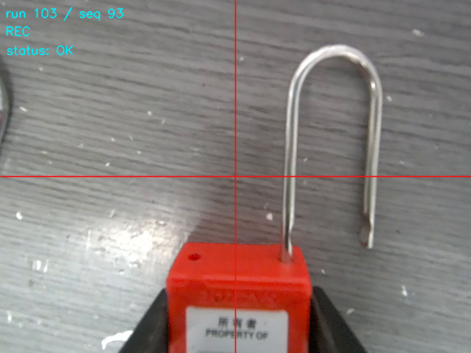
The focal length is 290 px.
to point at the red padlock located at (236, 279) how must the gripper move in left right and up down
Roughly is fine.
0.00 meters left / 0.02 meters up
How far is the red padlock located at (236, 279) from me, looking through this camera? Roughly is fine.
0.08 meters
